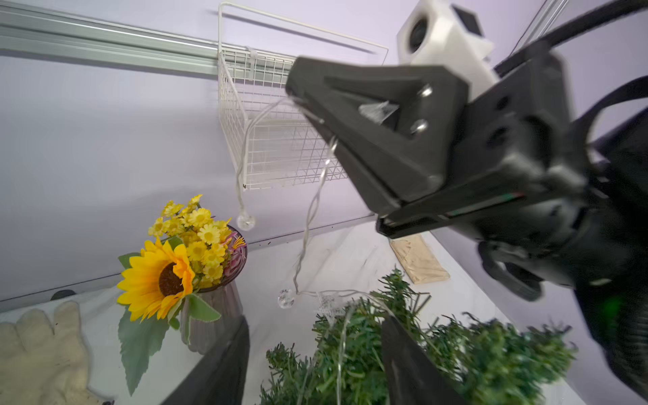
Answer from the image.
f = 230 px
Sideways distance, fingertips to the vase, in meters?
Answer: Compared with the fingertips, the vase sits off to the side by 0.18 meters left.
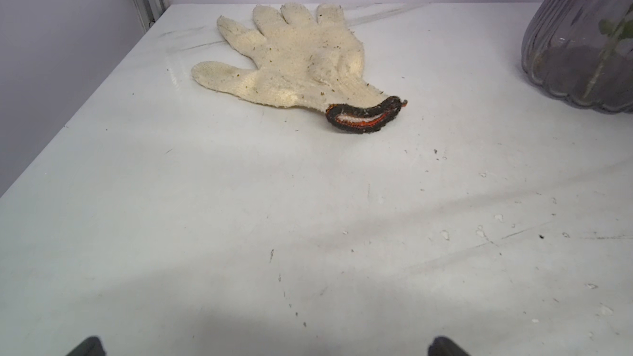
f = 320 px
Sideways distance, fingertips to the glove, in meters?
Answer: Compared with the fingertips, the glove sits off to the side by 0.03 meters right.
